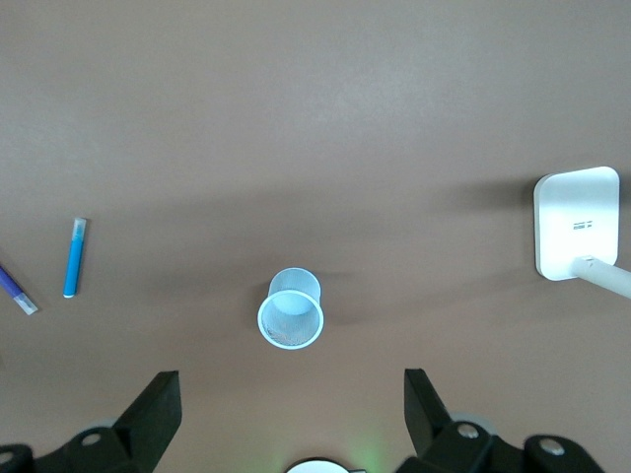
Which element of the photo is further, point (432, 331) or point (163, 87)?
point (432, 331)

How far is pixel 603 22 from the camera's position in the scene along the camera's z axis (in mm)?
516

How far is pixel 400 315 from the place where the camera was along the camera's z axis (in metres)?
0.628

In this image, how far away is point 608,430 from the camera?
2.252 ft

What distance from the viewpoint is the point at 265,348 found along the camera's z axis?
0.643 m

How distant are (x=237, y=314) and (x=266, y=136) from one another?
29.0 cm

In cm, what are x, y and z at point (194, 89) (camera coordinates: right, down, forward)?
(-17.5, -21.1, 53.7)

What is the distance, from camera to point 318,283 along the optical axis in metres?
0.608

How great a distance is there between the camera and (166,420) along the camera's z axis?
135 mm

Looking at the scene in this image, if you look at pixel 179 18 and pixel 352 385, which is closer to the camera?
pixel 179 18

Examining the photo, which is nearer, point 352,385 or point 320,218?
point 320,218

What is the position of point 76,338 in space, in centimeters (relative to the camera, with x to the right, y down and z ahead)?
(-40.8, 17.0, 63.8)

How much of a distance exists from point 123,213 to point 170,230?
0.074 m

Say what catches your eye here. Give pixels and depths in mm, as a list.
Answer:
- blue marker (74, 259): 587 mm
- blue cup (292, 309): 611 mm

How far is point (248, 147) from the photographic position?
1.831 ft

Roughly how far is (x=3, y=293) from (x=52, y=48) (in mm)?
391

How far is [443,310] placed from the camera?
0.626 metres

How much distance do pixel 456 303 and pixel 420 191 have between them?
0.196 meters
